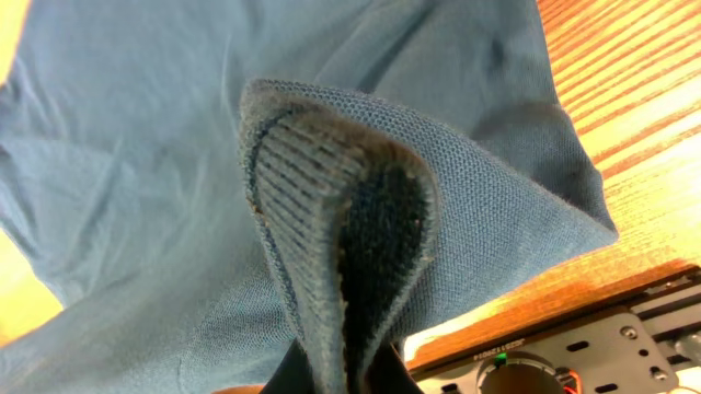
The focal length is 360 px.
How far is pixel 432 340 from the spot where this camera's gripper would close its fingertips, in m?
0.272

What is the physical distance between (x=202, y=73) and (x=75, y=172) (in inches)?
9.32

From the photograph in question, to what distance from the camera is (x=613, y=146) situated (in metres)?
0.243

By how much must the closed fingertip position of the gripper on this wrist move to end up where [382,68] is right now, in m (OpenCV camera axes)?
(0.028, -0.134, 0.179)

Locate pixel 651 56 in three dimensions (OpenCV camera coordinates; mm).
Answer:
(192, -89, 222)

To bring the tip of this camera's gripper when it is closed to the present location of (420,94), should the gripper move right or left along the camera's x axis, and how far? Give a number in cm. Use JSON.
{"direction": "right", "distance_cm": 5.4}

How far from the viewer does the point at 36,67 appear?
0.405 metres

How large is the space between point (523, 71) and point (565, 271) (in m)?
0.158

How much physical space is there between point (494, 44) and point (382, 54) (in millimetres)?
80

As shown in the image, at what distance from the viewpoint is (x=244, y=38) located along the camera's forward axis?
0.311 m

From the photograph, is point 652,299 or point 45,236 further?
point 45,236

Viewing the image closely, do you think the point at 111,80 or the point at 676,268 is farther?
the point at 111,80

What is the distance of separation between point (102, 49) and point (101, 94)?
0.155 ft

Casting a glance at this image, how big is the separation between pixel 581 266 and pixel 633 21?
173mm

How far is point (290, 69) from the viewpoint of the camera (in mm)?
306

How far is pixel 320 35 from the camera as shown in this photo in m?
0.290

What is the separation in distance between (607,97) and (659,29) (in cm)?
4.5

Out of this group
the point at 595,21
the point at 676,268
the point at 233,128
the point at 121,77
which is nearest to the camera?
the point at 595,21

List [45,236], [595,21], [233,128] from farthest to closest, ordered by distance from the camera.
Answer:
[45,236] → [233,128] → [595,21]

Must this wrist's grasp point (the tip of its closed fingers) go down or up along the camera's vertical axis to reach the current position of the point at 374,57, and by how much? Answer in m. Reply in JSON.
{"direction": "up", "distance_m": 0.142}

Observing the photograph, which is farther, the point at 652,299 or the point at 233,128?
the point at 233,128

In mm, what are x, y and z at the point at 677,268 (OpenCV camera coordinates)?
(237, 52, 253)

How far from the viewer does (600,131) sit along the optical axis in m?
0.243

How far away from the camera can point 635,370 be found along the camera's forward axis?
0.257 meters

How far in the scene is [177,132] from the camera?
36.6cm

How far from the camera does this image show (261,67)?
0.315m

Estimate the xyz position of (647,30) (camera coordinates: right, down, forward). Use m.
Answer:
(0.187, -0.104, 0.219)
